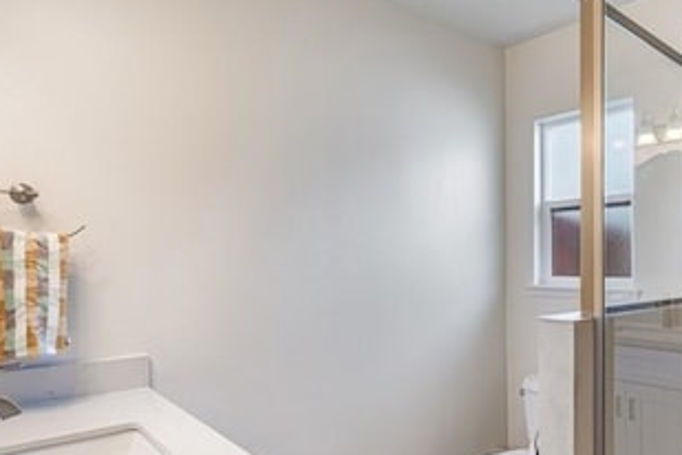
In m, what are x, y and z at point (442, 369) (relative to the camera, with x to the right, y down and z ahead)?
(0.52, 0.71, 2.54)

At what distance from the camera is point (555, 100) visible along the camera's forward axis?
8.65 ft

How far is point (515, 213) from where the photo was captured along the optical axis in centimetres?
281

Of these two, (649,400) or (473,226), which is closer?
(649,400)

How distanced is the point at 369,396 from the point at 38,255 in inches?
51.3

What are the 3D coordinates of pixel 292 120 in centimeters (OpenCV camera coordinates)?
(-15, -40, 222)

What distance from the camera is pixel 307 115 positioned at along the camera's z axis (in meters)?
2.26

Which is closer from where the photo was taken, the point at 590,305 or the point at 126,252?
the point at 590,305

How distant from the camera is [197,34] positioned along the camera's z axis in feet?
6.82

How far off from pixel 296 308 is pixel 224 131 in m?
0.70

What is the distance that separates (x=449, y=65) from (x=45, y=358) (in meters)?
2.05

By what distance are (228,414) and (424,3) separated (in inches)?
76.2

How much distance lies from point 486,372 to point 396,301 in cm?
74

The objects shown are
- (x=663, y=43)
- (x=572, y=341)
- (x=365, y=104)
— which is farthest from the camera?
(x=365, y=104)

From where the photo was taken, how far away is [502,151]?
9.43 ft

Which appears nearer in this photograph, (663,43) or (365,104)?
(663,43)

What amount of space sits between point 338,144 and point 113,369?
1160mm

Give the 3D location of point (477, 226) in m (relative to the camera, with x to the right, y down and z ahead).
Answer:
(0.74, 0.00, 2.73)

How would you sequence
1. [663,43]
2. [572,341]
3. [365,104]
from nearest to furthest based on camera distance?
[572,341] < [663,43] < [365,104]

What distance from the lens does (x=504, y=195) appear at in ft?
9.35

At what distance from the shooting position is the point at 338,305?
89.7 inches

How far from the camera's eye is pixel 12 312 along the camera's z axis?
5.54 ft

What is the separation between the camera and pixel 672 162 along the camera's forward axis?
179cm
